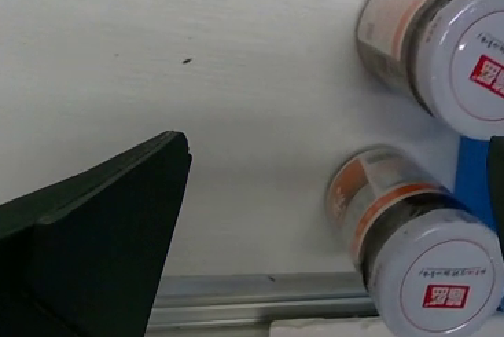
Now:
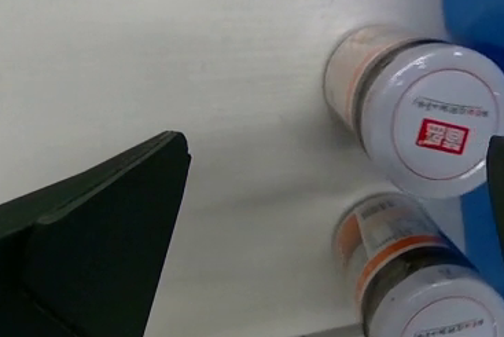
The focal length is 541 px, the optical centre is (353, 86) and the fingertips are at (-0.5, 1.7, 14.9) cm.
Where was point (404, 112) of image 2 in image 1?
[467, 44]
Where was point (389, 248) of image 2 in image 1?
[398, 190]
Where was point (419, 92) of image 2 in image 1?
[484, 28]
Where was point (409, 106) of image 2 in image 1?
[473, 39]
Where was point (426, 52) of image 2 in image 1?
out of view
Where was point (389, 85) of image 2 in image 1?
[457, 14]
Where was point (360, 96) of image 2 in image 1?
[419, 25]
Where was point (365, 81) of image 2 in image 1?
[427, 11]
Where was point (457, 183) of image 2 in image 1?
[499, 126]
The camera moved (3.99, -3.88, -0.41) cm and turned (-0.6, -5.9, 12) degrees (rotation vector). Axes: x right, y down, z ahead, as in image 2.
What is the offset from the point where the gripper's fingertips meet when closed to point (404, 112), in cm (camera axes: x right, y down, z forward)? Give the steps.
Match in image 1: (467, 44)
Lens distortion: small
With the camera's turn undone = (467, 44) rotated by (0.6, 5.9, -12) degrees = (514, 8)
Disparity in x = 514 − 404 = 110 px
Pixels from centre = 514 − 353 = 161 px
Depth = (focal length × move right − pixels from centre × move ahead) / disparity = (541 × 3.99 − 161 × (-0.41)) / 110 = (2158.59 − (-66.01)) / 110 = 2224.6 / 110 = 20.2 cm
Right of the camera = (x − centre x) × depth / focal length = (404 − 353) × 20.2 / 541 = 1.9 cm
Down from the camera = (y − centre y) × depth / focal length = (112 − 86) × 20.2 / 541 = 1.0 cm
From the fingertips = (right, down, depth) − fingertips = (1.9, 1.0, 20.2) − (-0.5, 1.7, 14.9) = (2.4, -0.7, 5.3) cm
Is that point where the fingertips would close? no
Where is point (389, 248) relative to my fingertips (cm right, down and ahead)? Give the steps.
Match in image 1: (398, 190)
Lens distortion: small
With the camera's turn undone = (398, 190) rotated by (0.6, 5.9, -12) degrees = (475, 168)
Disparity in x = 475 − 389 = 86 px
Pixels from centre = 475 − 353 = 122 px
Depth = (focal length × move right − pixels from centre × move ahead) / disparity = (541 × 3.99 − 122 × (-0.41)) / 86 = (2158.59 − (-50.02)) / 86 = 2208.61 / 86 = 25.7 cm
Right of the camera = (x − centre x) × depth / focal length = (389 − 353) × 25.7 / 541 = 1.7 cm
Down from the camera = (y − centre y) × depth / focal length = (248 − 86) × 25.7 / 541 = 7.7 cm
From the fingertips = (right, down, depth) − fingertips = (1.7, 7.7, 25.7) − (-0.5, 1.7, 14.9) = (2.2, 6.0, 10.8) cm
Is that point where the fingertips would close? no
